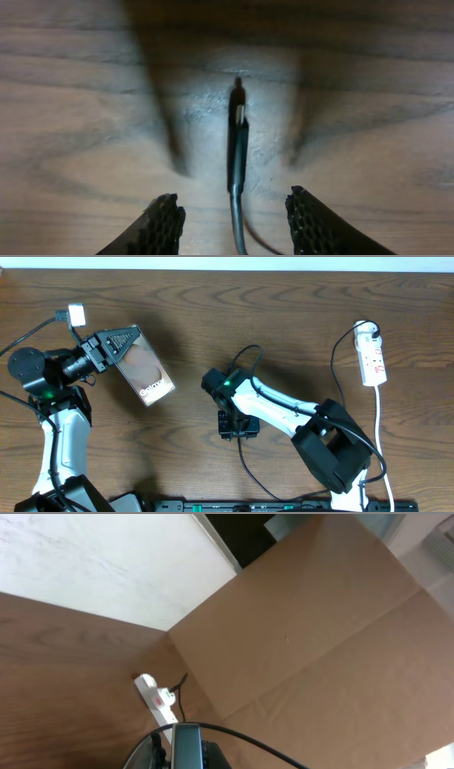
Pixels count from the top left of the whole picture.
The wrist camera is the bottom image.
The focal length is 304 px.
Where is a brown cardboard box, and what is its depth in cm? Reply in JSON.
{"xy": [328, 642], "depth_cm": 97.2}
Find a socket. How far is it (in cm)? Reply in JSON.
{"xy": [155, 696], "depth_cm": 74.4}
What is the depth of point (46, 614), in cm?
64.6
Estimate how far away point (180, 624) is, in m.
1.19
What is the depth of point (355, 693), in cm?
93.5
